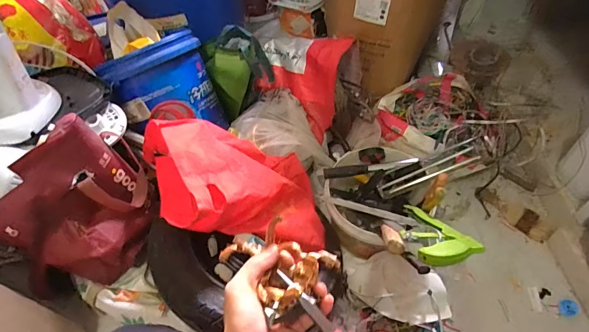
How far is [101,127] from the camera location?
76.4cm

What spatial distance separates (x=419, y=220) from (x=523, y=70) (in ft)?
2.214

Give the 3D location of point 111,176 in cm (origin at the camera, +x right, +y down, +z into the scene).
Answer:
(-32.5, 1.8, 66.9)

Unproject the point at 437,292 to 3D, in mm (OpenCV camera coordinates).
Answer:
(283, 248, 742)

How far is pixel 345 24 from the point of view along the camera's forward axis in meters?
0.905

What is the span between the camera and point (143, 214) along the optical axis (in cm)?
76.6

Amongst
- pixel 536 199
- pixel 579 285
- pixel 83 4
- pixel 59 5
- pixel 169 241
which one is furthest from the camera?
pixel 83 4

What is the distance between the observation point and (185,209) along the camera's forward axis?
718 mm

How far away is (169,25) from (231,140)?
1.366ft

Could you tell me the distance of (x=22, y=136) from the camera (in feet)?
2.152

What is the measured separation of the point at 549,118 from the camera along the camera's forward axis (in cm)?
99.5

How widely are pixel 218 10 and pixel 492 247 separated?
93.6cm

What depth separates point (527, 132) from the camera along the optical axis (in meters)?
0.955

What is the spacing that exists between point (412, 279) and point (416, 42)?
0.569 metres

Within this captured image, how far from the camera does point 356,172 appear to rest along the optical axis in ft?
2.641

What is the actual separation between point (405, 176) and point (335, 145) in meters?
0.271

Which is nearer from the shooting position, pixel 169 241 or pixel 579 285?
pixel 169 241

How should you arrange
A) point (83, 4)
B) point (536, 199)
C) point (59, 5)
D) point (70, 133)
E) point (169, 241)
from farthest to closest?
point (83, 4)
point (59, 5)
point (536, 199)
point (169, 241)
point (70, 133)

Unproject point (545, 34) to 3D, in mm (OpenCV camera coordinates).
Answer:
(774, -405, 1162)

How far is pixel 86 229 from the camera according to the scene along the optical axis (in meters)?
0.674

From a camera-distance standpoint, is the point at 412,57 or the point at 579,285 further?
the point at 412,57

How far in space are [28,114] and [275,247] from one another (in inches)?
21.57
